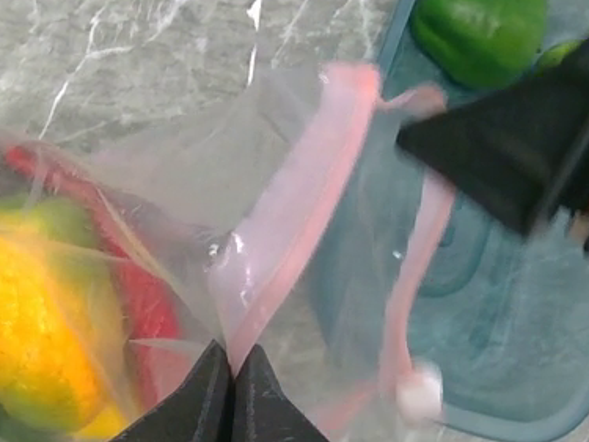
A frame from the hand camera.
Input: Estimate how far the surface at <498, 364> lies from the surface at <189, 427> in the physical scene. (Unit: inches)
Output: Estimated: 18.4 in.
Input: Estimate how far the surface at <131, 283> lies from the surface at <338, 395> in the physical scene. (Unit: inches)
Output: Estimated: 9.0 in.
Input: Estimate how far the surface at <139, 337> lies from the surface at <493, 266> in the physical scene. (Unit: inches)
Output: Estimated: 13.3 in.
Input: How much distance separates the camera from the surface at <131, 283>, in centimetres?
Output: About 27.6 cm from the camera.
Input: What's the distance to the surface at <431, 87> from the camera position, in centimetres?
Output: Looks like 49.3 cm.
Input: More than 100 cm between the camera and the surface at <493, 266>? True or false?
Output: False
